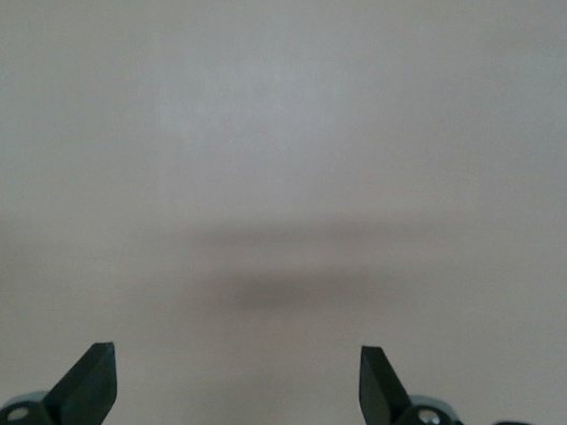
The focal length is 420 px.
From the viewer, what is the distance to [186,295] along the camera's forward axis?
57.5cm

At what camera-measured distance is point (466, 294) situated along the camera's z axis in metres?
0.581

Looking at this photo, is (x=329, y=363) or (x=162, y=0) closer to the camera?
(x=162, y=0)

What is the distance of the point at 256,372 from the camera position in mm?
590

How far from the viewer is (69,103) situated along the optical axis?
1.768 ft

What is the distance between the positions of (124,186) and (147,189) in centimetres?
3.3

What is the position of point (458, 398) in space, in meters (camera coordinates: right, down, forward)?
(0.247, 0.264, 0.599)

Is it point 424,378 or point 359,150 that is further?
point 424,378

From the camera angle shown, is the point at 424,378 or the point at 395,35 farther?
the point at 424,378

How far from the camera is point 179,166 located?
0.552 meters

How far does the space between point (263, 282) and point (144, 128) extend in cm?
26.4

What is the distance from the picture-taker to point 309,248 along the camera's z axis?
570 mm

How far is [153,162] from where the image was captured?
0.551 m

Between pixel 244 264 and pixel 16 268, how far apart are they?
31.9 cm

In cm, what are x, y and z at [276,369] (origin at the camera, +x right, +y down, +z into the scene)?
(-1.0, 22.2, 59.0)

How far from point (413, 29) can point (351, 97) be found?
117mm

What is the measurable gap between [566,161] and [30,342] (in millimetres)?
780

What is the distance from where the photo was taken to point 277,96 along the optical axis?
0.543 metres

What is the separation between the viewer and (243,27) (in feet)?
1.741

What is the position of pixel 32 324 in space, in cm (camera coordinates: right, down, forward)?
(-35.6, 15.9, 57.6)

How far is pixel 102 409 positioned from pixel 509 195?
1.864 ft
